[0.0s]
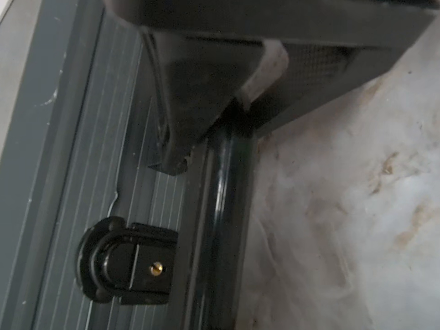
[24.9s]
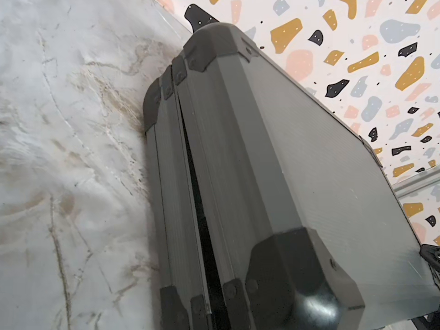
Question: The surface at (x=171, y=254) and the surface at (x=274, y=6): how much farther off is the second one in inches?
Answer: About 10.2 inches

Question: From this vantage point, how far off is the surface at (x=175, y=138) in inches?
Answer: About 8.5 inches

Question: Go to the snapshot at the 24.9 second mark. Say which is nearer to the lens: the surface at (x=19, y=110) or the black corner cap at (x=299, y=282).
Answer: The black corner cap at (x=299, y=282)

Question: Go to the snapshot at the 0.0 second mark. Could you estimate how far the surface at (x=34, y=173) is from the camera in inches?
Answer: About 4.4 inches

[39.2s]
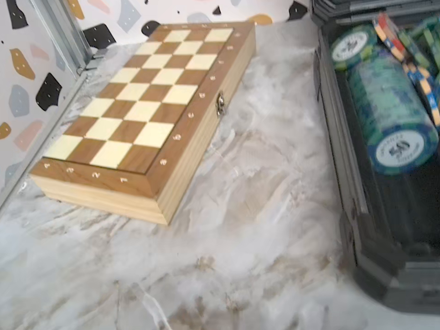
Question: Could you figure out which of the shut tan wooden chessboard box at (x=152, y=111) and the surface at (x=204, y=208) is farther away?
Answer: The shut tan wooden chessboard box at (x=152, y=111)

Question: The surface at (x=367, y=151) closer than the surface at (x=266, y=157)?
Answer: Yes

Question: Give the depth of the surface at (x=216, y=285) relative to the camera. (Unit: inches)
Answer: About 7.2 inches

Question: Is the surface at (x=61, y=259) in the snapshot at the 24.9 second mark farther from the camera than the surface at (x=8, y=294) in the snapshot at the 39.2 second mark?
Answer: No

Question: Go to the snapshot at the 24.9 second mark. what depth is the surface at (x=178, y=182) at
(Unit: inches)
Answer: About 7.9 inches

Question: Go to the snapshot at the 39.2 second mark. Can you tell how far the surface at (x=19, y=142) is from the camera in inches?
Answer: About 15.9 inches

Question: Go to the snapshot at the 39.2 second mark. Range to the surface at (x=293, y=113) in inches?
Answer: About 11.0 inches

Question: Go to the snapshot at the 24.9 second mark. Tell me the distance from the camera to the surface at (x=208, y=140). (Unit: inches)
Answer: About 7.4 inches

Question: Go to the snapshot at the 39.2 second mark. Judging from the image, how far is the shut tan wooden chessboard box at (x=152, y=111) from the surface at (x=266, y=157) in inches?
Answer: About 4.1 inches

